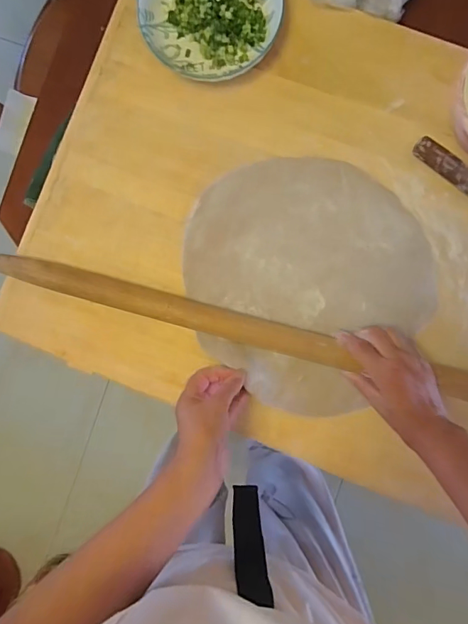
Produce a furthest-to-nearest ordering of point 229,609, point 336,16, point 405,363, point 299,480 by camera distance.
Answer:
point 299,480, point 336,16, point 405,363, point 229,609

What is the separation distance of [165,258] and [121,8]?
1.091 feet

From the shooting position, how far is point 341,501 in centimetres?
123.1

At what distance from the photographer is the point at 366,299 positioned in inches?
19.82

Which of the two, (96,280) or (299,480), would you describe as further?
(299,480)

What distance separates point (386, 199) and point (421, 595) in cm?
102.3

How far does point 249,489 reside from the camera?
549mm

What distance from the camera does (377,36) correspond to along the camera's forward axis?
19.03 inches

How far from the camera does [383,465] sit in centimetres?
51.5

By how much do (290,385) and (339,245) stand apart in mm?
181

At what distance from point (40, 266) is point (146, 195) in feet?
0.506

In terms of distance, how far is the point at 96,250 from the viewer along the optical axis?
0.526m

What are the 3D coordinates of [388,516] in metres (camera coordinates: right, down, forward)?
(0.417, 0.544, 1.144)

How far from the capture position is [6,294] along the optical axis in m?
0.547

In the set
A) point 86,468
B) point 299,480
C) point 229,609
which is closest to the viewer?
point 229,609

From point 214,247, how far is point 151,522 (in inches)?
11.80

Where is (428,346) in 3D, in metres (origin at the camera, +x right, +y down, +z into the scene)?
(0.243, 0.042, 0.510)

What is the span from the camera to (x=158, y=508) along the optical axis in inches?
15.14

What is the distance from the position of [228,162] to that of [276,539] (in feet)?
1.586

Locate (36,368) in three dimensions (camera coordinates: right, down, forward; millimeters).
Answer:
(-746, 208, 1632)

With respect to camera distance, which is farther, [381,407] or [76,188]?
[76,188]

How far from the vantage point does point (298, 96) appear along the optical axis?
0.503m

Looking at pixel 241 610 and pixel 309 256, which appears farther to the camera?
pixel 309 256
